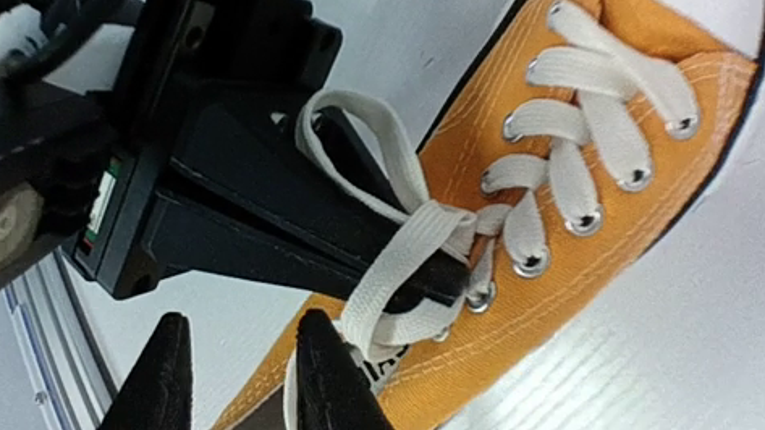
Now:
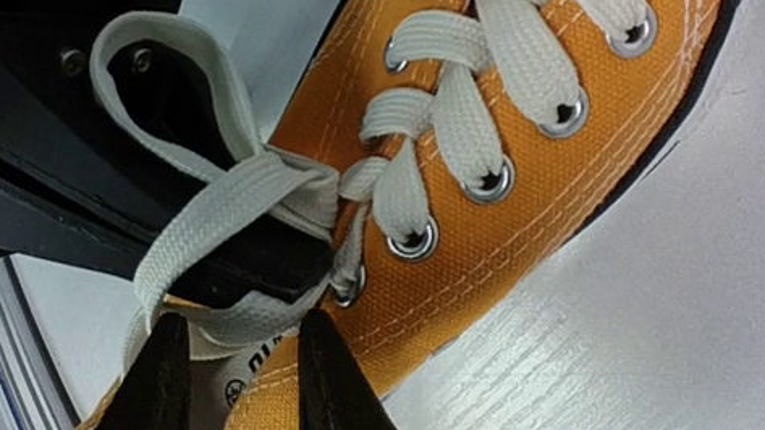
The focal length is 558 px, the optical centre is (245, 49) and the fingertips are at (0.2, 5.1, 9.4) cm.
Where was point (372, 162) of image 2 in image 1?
[498, 207]
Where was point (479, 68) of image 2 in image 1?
[583, 143]
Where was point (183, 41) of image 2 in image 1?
[363, 111]
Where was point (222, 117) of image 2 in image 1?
[391, 169]
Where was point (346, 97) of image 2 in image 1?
[468, 158]
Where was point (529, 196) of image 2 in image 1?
[612, 231]
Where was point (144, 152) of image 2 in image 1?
[350, 197]
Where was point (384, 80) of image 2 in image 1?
[502, 146]
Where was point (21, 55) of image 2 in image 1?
[254, 118]
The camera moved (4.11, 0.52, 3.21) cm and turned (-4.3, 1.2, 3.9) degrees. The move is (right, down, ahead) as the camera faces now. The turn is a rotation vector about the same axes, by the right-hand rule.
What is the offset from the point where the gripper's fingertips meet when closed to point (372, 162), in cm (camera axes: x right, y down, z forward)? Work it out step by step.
Same point in image 1: (498, 207)
Lens distortion: too large to triangulate
Depth by eye ≈ 9.8 cm
Right of the camera = (x − centre x) × depth ÷ focal length = (372 − 245) × 9.8 ÷ 558 = 2.2 cm
Down from the camera = (y − centre y) × depth ÷ focal length = (162 − 49) × 9.8 ÷ 558 = 2.0 cm
From the fingertips = (right, down, depth) − fingertips = (2.2, 2.0, 9.8) − (0.2, 5.1, 9.4) = (2.0, -3.1, 0.4) cm
If I closed now, would that point be between the fingertips? no
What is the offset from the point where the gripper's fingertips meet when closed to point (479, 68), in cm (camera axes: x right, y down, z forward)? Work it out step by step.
Same point in image 1: (583, 143)
Lens distortion: too large to triangulate
Depth by eye ≈ 8.9 cm
Right of the camera ≈ 4.0 cm
Down from the camera ≈ 0.3 cm
From the fingertips = (right, down, depth) − fingertips = (4.0, 0.3, 8.9) − (0.2, 5.1, 9.4) = (3.8, -4.8, -0.5) cm
If I closed now, would that point be between the fingertips? no
